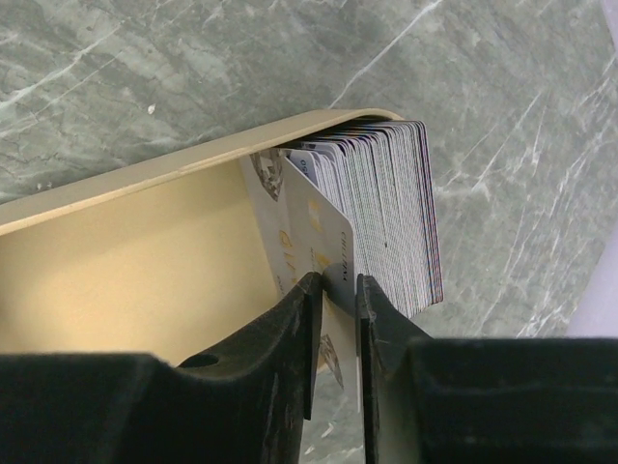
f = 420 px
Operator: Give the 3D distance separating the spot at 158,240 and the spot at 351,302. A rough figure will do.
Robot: roughly 9 centimetres
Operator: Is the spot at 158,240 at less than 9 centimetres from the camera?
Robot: no
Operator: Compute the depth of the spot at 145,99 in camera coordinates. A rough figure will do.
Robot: roughly 16 centimetres
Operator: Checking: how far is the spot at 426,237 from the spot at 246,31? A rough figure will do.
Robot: roughly 11 centimetres
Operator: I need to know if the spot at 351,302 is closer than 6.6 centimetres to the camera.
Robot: no
